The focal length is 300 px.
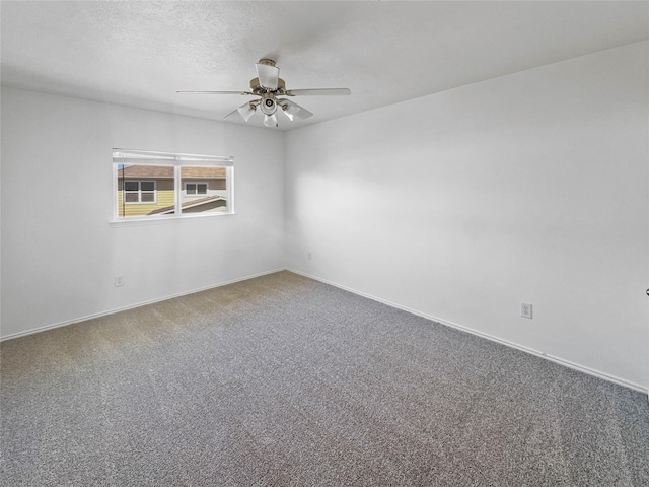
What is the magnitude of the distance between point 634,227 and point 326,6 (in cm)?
252

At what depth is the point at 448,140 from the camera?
9.86ft

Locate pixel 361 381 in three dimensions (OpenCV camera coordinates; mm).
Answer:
(281, 1051, 2242)

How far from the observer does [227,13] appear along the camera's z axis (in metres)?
1.66

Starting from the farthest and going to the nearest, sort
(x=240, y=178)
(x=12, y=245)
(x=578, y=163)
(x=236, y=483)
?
1. (x=240, y=178)
2. (x=12, y=245)
3. (x=578, y=163)
4. (x=236, y=483)

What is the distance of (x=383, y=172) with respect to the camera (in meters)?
3.63

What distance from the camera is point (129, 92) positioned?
2.94 m

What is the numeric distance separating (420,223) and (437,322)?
1.10 meters

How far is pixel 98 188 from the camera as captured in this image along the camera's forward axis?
331cm

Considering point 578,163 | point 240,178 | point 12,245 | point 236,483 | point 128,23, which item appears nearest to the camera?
point 236,483

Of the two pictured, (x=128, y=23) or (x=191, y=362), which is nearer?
(x=128, y=23)

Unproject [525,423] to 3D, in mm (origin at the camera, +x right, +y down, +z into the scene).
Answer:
(1239, 1108, 1817)

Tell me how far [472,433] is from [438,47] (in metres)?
2.52

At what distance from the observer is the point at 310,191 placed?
4.68m

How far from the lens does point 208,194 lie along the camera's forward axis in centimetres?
446

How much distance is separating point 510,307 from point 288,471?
7.58 feet

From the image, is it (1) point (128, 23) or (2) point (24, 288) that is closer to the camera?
(1) point (128, 23)

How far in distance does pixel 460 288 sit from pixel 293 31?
2.69m

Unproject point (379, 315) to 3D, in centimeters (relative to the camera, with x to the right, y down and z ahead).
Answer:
(64, 83, 344)

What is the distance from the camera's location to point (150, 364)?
247cm

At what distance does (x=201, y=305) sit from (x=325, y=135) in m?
2.91

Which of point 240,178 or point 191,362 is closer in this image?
point 191,362

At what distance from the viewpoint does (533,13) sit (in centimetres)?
169
